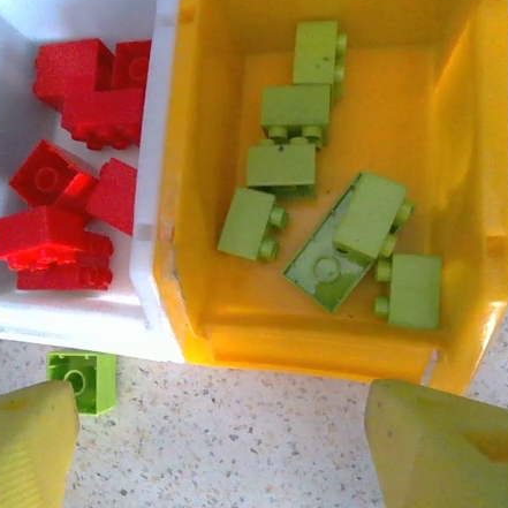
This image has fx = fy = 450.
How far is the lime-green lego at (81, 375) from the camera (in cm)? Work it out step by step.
True size: about 3.2 cm
Endpoints: (81, 351), (81, 412)
Apparent size = 412 - 351 = 61 px
Depth = focal length * true size / apparent size = 450 * 3.2 / 61 = 23.6 cm
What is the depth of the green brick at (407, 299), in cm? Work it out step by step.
True size: about 3.0 cm
Endpoints: (407, 327), (409, 254)
Apparent size = sqrt((409 - 407)^2 + (327 - 254)^2) = 73 px
Depth = focal length * true size / apparent size = 450 * 3.0 / 73 = 18.5 cm
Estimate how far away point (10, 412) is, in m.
0.075
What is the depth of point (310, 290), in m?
0.221
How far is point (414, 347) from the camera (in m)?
0.175
